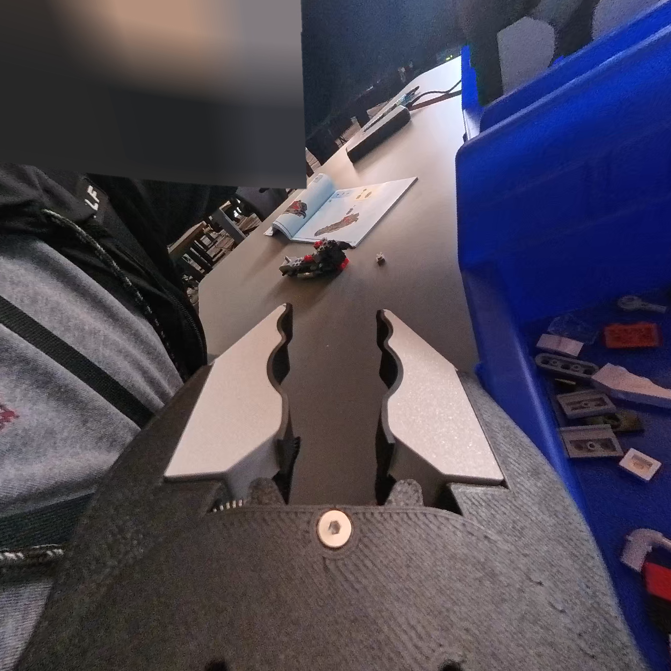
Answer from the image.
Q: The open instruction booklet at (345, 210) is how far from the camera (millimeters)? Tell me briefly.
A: It's 429 mm away.
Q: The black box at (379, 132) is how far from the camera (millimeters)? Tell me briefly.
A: It's 532 mm away.
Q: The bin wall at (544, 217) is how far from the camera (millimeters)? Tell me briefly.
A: It's 120 mm away.
